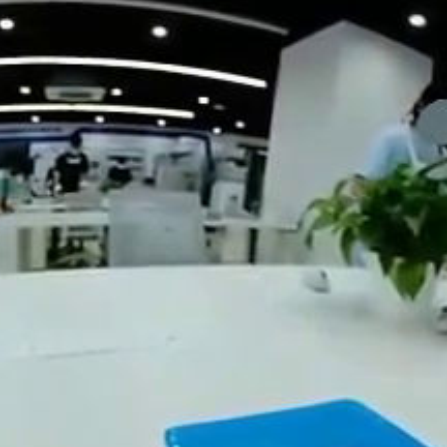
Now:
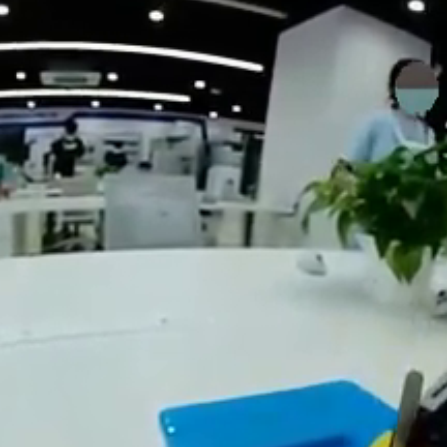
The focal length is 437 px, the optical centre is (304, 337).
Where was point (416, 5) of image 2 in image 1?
[418, 20]
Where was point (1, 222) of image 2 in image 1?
[5, 236]
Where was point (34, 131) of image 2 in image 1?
[38, 145]
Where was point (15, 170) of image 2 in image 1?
[20, 185]
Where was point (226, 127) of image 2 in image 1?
[230, 143]
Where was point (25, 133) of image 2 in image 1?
[30, 147]
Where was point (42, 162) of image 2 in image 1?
[46, 177]
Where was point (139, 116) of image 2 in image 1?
[143, 132]
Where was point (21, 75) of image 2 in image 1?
[26, 90]
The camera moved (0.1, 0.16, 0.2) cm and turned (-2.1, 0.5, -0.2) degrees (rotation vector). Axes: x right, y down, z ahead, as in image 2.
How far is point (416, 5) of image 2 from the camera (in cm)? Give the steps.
Match in image 1: (418, 20)
Lens distortion: too large to triangulate
Depth by eye ≈ 265.4 cm
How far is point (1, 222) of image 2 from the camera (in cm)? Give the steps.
Match in image 1: (5, 236)
Lens distortion: too large to triangulate
Depth by eye ≈ 202.2 cm
